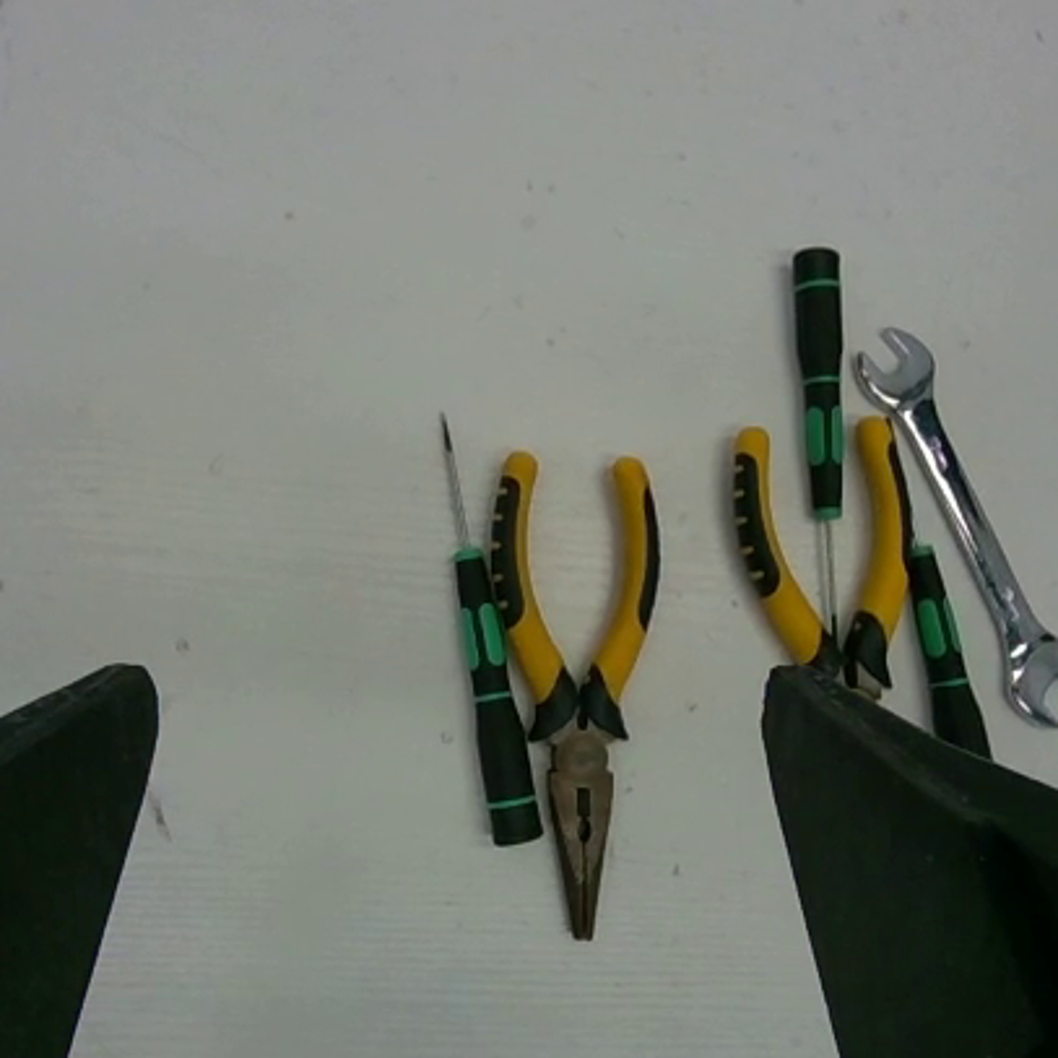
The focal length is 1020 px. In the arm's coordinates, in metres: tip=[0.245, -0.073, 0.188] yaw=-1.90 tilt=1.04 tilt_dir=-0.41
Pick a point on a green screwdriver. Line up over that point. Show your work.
Green screwdriver: pixel (490, 705)
Where the gripper would land: (399, 710)
Gap right in the picture: about 0.028 m
Gap up in the picture: about 0.001 m
Picture right, in the arm's axes = (cos(yaw), sin(yaw)) = (cos(-1.90), sin(-1.90)) = (-0.323, -0.946)
Picture up, in the arm's axes = (-sin(yaw), cos(yaw)) = (0.946, -0.323)
Move = gap right * picture right + gap up * picture up = 0.028 * (-0.323, -0.946) + 0.001 * (0.946, -0.323) = (-0.008, -0.027) m
New position = tip + move = (0.245, -0.073) + (-0.008, -0.027) = (0.237, -0.100) m
Distance to move = sqrt((-0.008)^2 + (-0.027)^2) = 0.028 m
Lined up before the move (within 0.02 m)? 0.028 >= 0.02, so no
